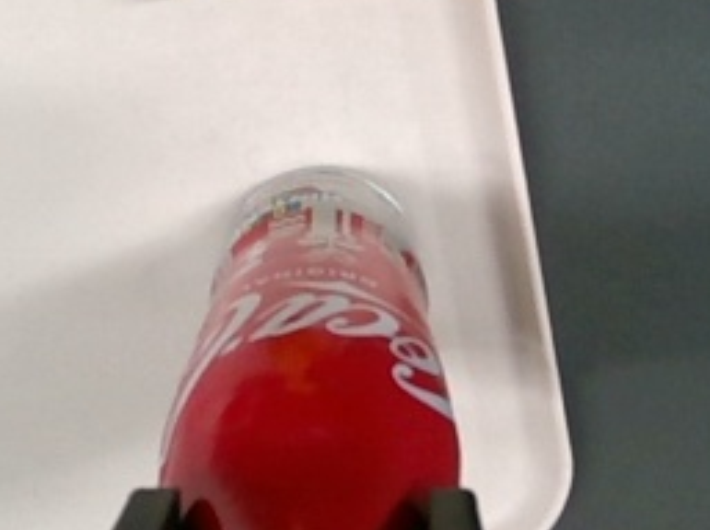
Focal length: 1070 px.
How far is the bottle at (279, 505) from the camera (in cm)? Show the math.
Actual span ≈ 3.3 cm
Endpoints: (183, 505), (421, 505)
Apparent span = 421 − 183 = 238 px
Depth = focal length × actual span ÷ apparent span = 1070 × 3.3 ÷ 238 = 14.8 cm
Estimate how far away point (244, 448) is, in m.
0.150
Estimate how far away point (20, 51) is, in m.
0.271
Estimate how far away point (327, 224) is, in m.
0.233
